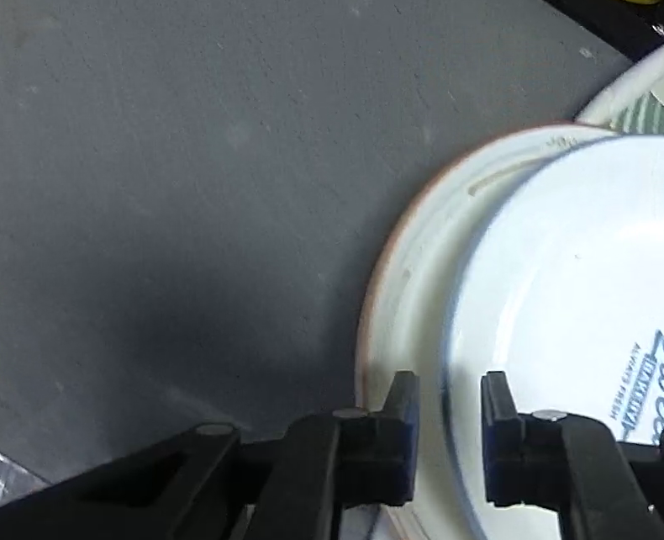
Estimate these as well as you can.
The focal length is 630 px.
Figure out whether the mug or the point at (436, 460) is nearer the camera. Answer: This photo doesn't show any mug.
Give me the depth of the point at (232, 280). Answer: 8.4 inches.
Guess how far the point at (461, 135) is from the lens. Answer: 9.9 inches.
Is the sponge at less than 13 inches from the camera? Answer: The camera can't see the sponge from here.
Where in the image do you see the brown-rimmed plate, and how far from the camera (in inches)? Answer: (420, 224), 7.4 inches
